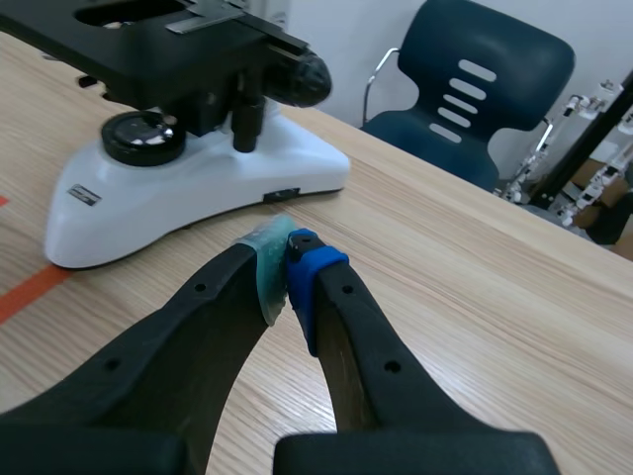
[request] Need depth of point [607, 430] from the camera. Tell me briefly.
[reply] Roughly 319 mm.
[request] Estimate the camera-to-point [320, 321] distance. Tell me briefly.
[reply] 97 mm or so.
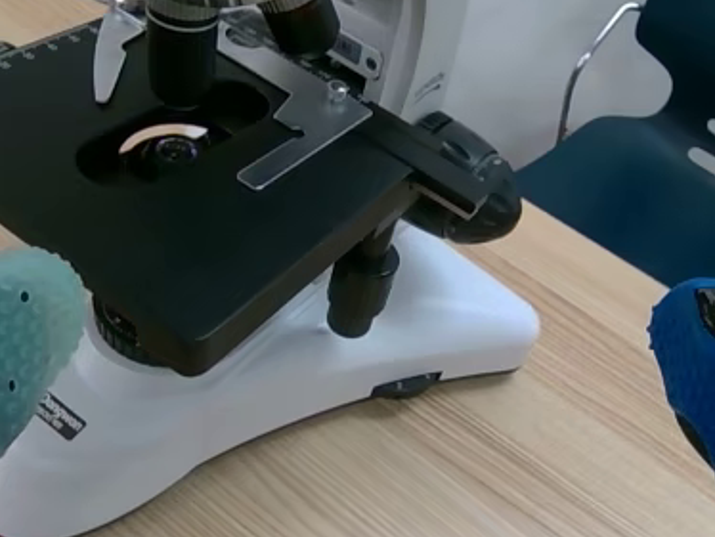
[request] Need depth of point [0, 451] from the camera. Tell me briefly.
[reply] Roughly 105 mm.
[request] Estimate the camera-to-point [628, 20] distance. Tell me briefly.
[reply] 1143 mm or so.
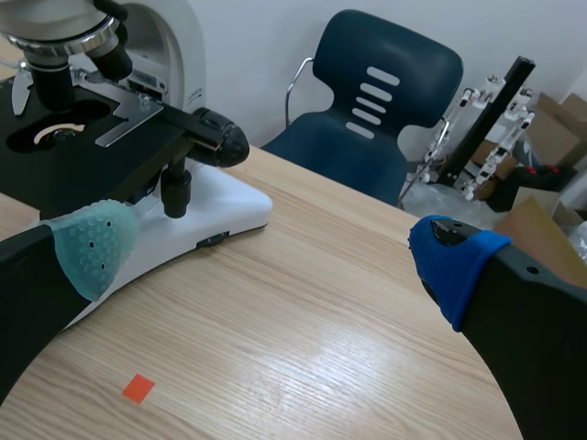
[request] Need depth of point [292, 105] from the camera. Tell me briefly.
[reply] Roughly 1297 mm.
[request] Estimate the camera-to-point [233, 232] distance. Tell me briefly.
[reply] 433 mm or so.
